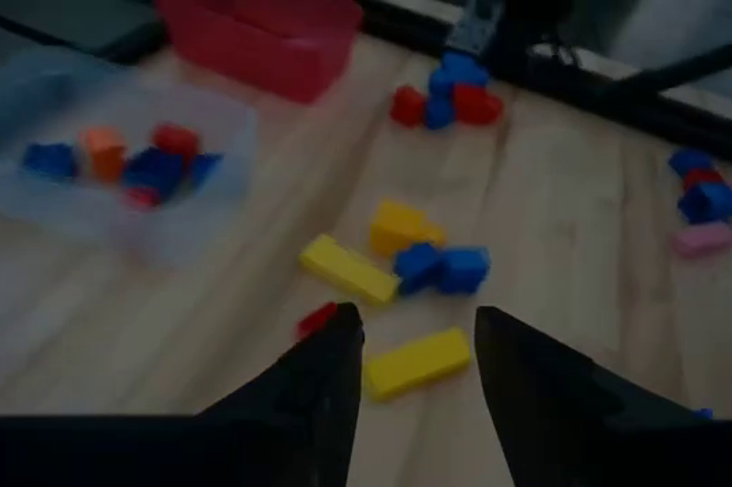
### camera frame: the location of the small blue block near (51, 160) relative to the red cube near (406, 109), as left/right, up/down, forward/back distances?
left by 273 mm; down by 80 mm; back by 134 mm

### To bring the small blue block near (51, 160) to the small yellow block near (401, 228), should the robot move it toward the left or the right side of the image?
right

